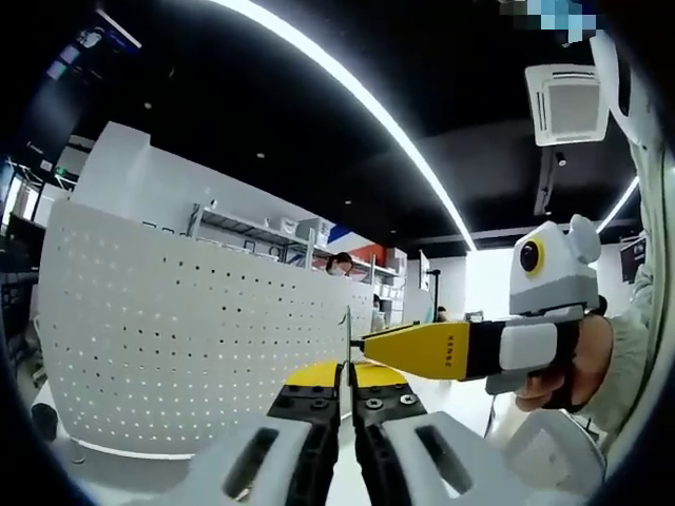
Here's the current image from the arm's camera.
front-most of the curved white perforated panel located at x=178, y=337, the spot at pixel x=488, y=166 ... the curved white perforated panel located at x=178, y=337
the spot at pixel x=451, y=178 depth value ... 278 cm
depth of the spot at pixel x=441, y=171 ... 267 cm
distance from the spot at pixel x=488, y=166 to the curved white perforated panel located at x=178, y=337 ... 334 cm
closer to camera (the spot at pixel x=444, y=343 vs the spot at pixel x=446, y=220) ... the spot at pixel x=444, y=343
